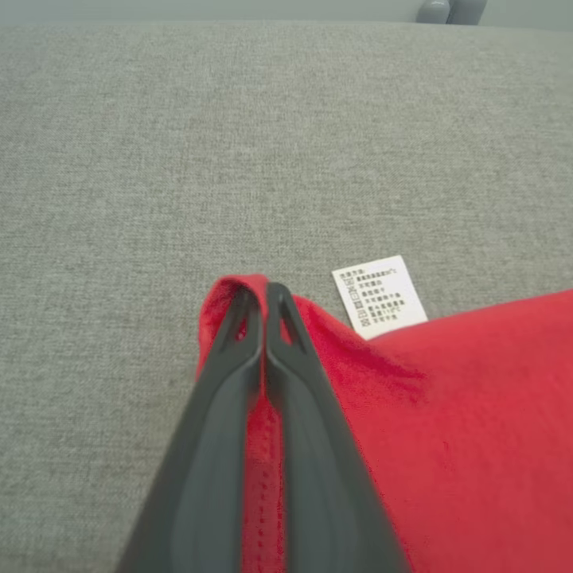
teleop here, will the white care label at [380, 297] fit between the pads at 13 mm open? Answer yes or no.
No
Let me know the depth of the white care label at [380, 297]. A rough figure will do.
13 cm
